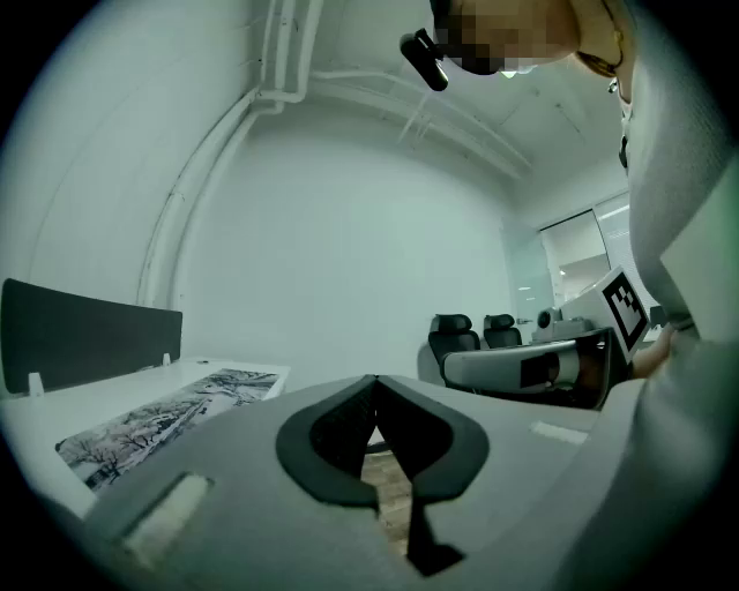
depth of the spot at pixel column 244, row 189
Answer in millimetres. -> approximately 1030 mm
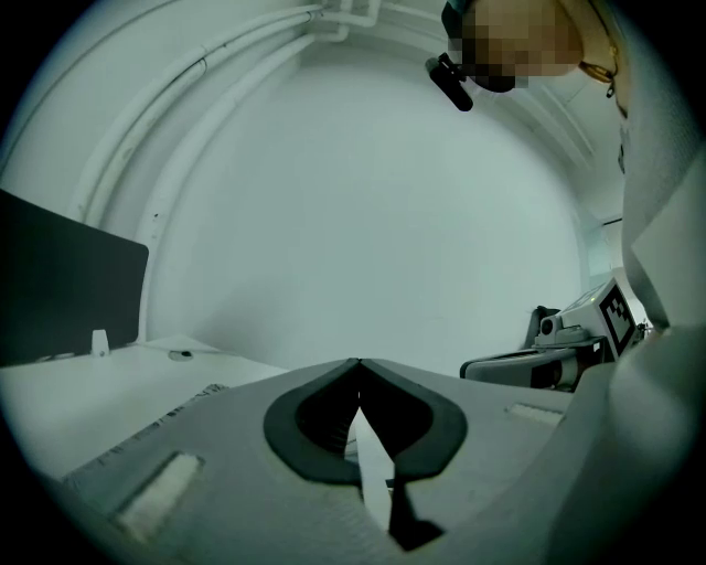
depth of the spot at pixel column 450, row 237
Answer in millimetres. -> approximately 648 mm
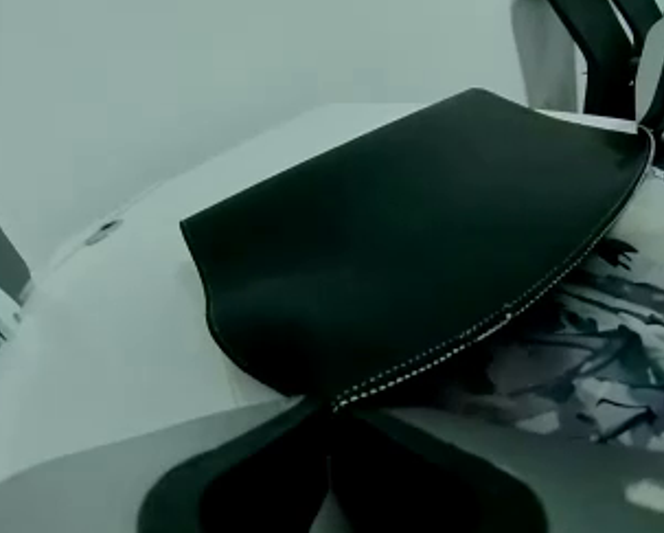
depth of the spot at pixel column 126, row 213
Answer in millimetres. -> approximately 479 mm
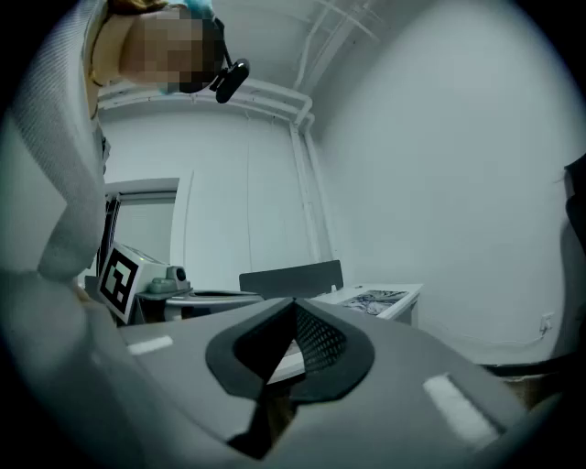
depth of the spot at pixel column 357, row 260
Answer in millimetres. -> approximately 1249 mm
